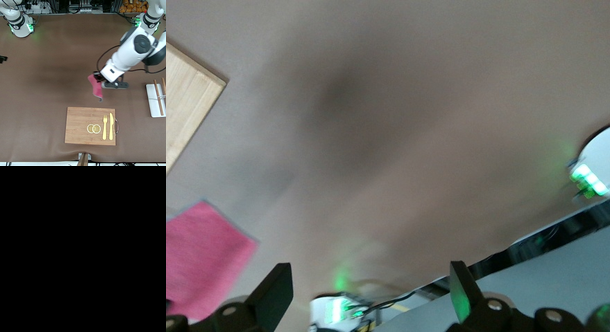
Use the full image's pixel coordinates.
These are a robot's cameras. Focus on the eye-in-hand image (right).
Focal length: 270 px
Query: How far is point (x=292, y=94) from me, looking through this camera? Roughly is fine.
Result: approximately 47 cm
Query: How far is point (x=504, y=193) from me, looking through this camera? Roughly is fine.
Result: approximately 66 cm
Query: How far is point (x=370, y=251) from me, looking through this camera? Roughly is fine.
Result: approximately 84 cm
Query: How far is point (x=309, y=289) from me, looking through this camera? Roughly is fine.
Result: approximately 101 cm
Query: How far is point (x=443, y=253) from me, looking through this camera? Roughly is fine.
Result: approximately 85 cm
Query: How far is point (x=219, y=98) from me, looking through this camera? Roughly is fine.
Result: approximately 47 cm
